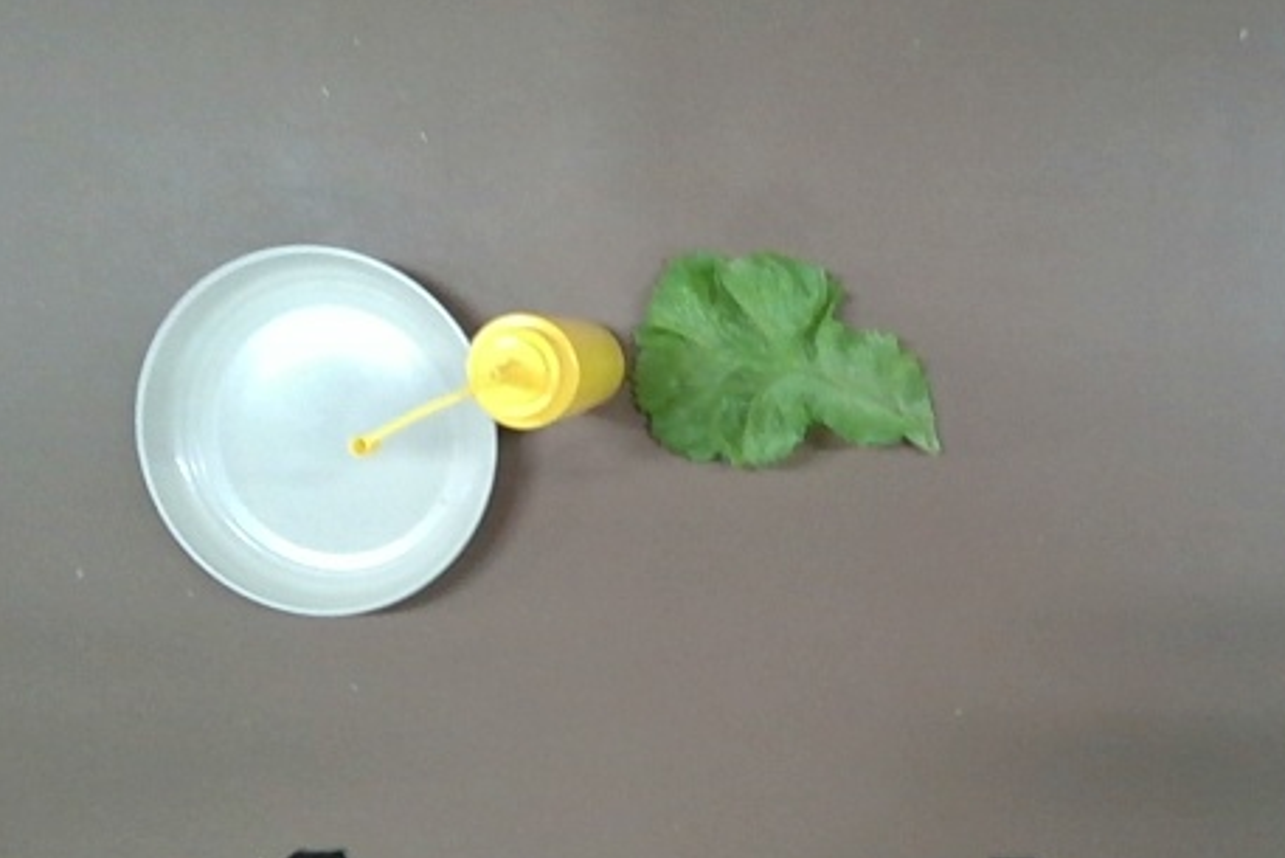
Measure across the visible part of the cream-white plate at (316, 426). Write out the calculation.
Actual span ≈ 20.0 cm
Edges: (256, 251), (369, 611)
Span in pixels = sqrt((369 - 256)^2 + (611 - 251)^2) = 377 px
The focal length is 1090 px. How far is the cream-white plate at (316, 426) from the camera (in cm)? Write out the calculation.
Distance = focal length * actual span / span in pixels = 1090 * 20.0 / 377 = 57.8 cm
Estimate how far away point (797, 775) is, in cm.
61.5
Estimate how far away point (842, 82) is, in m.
0.57
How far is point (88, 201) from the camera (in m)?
0.60
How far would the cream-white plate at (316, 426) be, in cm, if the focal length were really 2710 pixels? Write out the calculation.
Distance = focal length * actual span / span in pixels = 2710 * 20.0 / 377 = 143.8 cm
